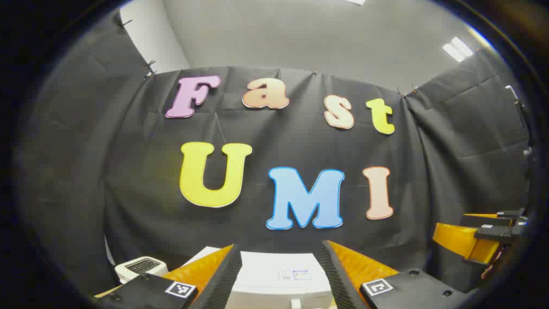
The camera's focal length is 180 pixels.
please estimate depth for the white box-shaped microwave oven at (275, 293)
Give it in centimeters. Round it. 29 cm, roughly.
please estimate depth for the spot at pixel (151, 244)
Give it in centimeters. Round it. 56 cm, roughly.
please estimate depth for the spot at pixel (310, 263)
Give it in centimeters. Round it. 46 cm, roughly.
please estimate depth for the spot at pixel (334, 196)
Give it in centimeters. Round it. 75 cm, roughly.
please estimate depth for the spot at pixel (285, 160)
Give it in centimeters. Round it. 80 cm, roughly.
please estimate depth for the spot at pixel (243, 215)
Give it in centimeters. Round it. 69 cm, roughly.
